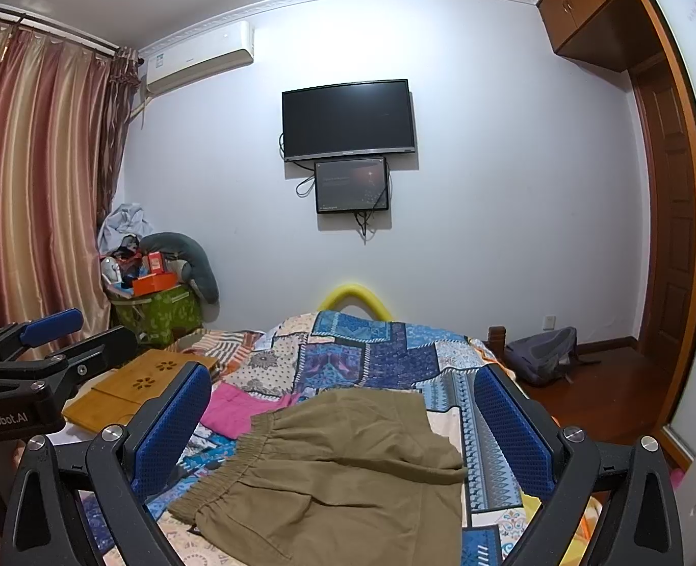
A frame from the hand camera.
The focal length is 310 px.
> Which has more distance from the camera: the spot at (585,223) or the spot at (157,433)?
the spot at (585,223)
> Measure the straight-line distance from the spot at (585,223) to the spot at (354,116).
~1.6 m
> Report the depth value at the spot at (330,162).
~1.6 m
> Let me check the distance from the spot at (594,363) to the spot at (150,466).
~2.3 m
